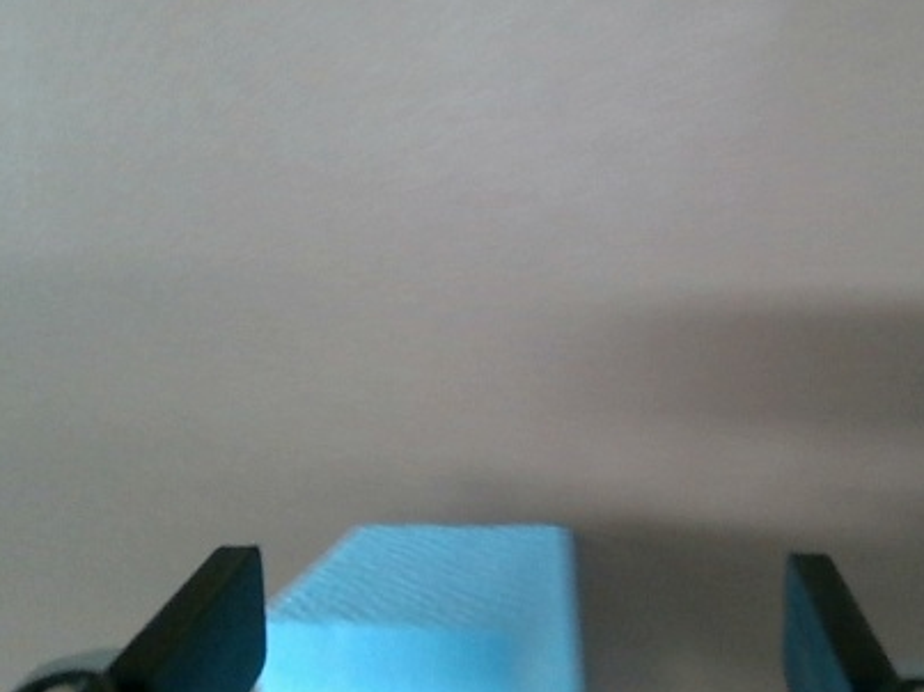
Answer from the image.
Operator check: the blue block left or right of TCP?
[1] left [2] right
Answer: [1]
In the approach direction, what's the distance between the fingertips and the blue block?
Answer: 1.1cm
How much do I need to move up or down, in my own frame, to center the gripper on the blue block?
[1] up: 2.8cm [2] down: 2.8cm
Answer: [2]
